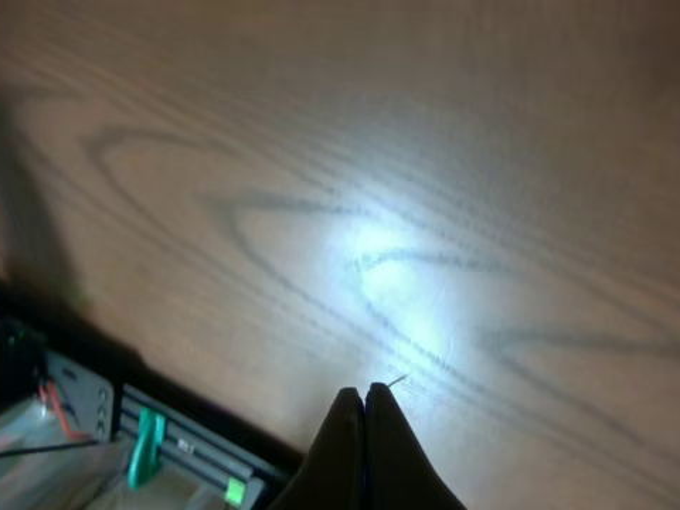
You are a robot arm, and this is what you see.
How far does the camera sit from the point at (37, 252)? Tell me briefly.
394mm or so.
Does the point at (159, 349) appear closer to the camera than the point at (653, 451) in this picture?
No.
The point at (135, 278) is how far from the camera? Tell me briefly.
360mm, roughly.
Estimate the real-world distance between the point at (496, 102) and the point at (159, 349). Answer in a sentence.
It comes to 309mm.
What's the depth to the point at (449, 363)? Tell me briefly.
Depth: 283mm.
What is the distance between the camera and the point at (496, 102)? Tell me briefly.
227mm.
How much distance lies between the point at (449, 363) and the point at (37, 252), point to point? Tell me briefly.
Around 347mm, point to point.
